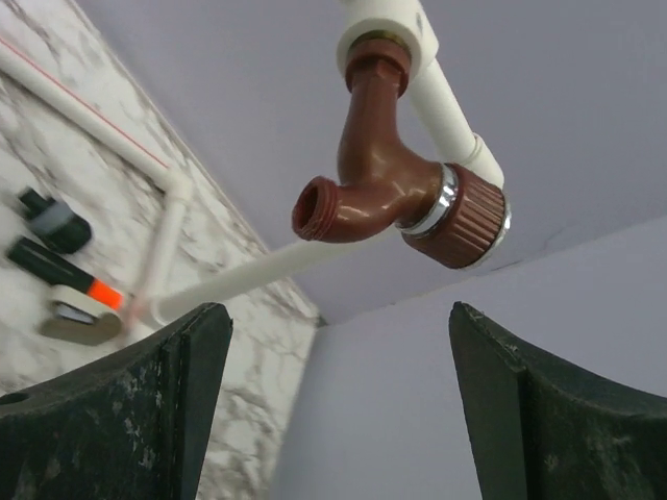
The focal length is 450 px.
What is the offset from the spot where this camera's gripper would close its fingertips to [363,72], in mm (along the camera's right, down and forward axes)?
(10, -91, 33)

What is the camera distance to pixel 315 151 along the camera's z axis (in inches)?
24.57

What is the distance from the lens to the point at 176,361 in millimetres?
106

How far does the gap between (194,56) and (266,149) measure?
14.5 cm

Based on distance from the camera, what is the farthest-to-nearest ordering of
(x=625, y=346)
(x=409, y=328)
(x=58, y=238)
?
(x=409, y=328) > (x=625, y=346) > (x=58, y=238)

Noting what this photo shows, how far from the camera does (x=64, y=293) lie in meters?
0.410

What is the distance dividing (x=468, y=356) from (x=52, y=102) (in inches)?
20.54

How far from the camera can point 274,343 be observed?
0.674m

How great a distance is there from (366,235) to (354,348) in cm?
62.2

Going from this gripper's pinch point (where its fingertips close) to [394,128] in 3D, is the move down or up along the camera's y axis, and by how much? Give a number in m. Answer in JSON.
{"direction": "up", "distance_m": 0.065}

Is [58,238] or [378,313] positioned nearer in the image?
[58,238]

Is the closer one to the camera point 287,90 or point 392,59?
point 392,59

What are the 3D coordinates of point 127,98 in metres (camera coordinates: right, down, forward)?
(-0.261, -0.193, 0.585)

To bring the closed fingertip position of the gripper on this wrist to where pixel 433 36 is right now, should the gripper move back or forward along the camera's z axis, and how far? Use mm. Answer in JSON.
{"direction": "forward", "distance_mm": 72}

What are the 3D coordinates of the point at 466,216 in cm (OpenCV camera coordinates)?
(4.8, -1.2, 16.2)

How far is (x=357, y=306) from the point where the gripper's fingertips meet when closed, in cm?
65.5

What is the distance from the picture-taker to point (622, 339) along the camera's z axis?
0.499 m

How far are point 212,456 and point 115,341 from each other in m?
0.171

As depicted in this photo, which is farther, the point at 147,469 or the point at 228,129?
the point at 228,129

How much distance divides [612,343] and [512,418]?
510mm

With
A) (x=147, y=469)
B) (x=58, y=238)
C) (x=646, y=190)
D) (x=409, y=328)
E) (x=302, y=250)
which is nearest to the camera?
(x=147, y=469)

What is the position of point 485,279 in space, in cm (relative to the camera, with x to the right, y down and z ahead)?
(23.8, 4.7, 69.7)

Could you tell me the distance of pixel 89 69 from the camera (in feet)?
1.801

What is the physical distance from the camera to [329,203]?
0.136m

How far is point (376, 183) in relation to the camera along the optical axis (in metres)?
0.151

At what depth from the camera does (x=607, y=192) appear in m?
0.581

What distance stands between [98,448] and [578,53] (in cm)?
57.8
